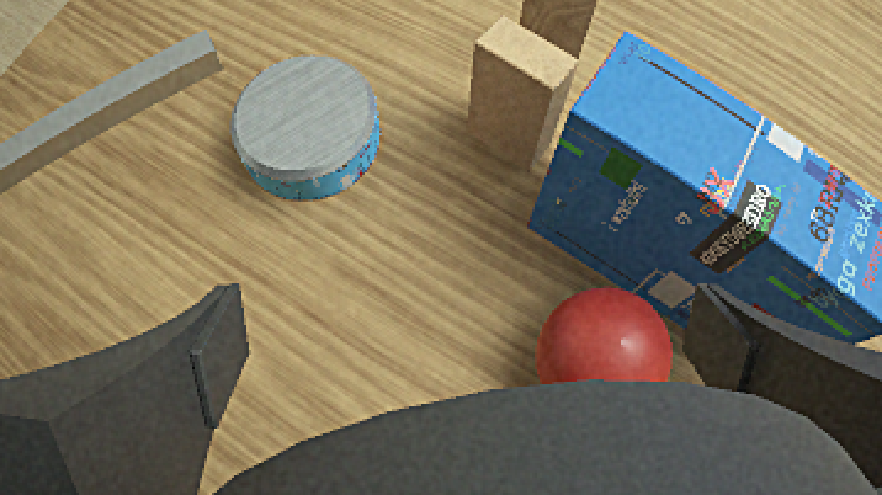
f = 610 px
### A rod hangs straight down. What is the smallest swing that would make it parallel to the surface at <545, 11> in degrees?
0

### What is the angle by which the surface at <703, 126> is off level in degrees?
0

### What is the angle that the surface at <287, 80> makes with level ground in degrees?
0

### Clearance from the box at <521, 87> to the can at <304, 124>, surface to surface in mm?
52

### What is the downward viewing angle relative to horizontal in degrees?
70

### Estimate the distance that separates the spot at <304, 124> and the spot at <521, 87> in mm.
120

